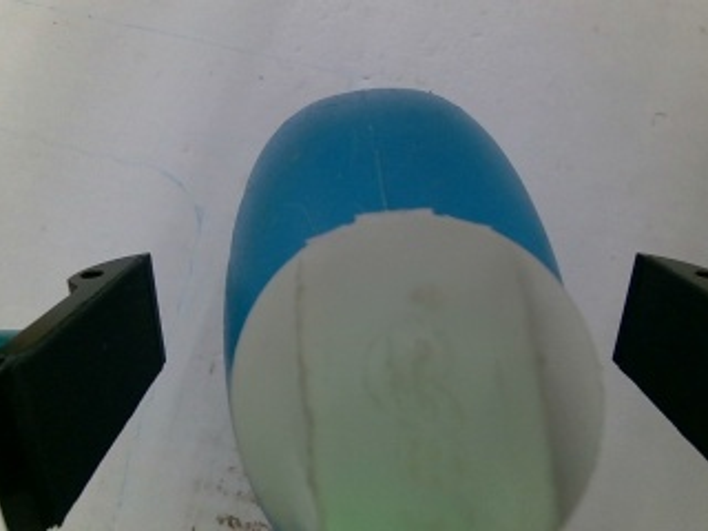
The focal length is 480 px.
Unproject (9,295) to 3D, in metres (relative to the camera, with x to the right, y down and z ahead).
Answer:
(-0.175, 0.015, 0.239)

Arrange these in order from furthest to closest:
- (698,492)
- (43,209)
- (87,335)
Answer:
(43,209), (698,492), (87,335)

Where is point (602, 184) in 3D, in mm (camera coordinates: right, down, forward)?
(120, -39, 233)

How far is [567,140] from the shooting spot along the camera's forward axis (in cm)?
23.6

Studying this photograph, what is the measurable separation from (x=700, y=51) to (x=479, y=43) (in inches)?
4.26

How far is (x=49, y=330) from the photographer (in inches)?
2.64

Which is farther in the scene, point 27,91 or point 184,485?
point 27,91

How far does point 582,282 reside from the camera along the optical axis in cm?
22.8

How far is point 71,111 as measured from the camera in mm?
248

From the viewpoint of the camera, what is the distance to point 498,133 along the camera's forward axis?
0.238 metres

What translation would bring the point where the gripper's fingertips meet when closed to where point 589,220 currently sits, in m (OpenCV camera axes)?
(0.105, -0.024, 0.120)

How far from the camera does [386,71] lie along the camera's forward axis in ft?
0.799

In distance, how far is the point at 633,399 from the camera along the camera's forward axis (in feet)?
0.727

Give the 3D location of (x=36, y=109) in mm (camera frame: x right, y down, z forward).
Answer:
(-168, -83, 249)

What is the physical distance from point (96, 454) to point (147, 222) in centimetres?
18.3

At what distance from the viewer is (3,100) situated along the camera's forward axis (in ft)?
0.823

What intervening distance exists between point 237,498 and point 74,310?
18.3 cm

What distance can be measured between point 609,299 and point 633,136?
0.267ft

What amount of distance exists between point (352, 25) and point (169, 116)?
0.106 metres

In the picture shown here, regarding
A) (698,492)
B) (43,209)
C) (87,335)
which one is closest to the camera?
(87,335)

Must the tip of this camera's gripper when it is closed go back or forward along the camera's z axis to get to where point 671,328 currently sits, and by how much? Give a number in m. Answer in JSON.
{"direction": "back", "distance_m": 0.026}

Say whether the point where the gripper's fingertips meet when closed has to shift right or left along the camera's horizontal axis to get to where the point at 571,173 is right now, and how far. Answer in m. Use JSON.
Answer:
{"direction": "right", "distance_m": 0.098}

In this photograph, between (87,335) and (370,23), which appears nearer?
(87,335)

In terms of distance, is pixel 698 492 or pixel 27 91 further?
pixel 27 91

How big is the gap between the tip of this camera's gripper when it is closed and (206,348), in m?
0.149

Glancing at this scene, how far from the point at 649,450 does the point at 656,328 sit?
0.167m

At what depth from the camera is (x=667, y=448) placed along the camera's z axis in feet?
0.718
